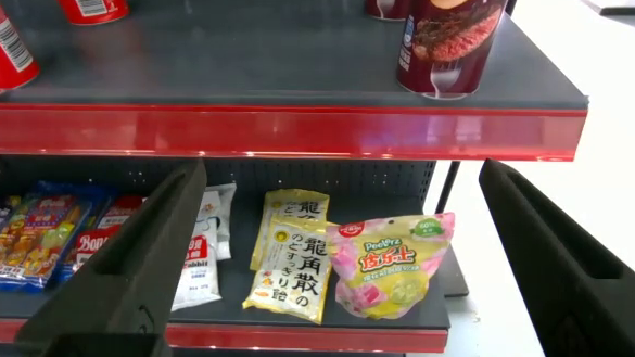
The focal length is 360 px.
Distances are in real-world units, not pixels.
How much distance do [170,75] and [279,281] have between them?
0.402 meters

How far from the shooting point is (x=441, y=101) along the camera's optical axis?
0.266 meters

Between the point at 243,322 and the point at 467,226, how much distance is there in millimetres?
1059

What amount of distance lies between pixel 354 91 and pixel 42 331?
0.238 m

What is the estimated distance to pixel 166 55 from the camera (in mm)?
333

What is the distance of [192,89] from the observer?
0.930ft

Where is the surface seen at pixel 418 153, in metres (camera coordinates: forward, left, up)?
(0.278, -0.079, 0.019)

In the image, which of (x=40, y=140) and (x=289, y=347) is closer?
(x=40, y=140)

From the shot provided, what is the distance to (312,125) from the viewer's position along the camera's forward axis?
0.880 ft

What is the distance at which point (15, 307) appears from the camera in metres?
0.600

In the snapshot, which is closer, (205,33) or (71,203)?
(205,33)

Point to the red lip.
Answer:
(271,131)

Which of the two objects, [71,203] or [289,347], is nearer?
[289,347]

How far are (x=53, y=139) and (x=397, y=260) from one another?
42.7 cm

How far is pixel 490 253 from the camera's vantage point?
50.85 inches

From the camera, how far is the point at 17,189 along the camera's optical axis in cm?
78.2

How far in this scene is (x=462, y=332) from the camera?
43.83 inches

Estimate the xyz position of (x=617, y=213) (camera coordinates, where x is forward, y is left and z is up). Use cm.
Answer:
(145.5, -121.5, -14.1)
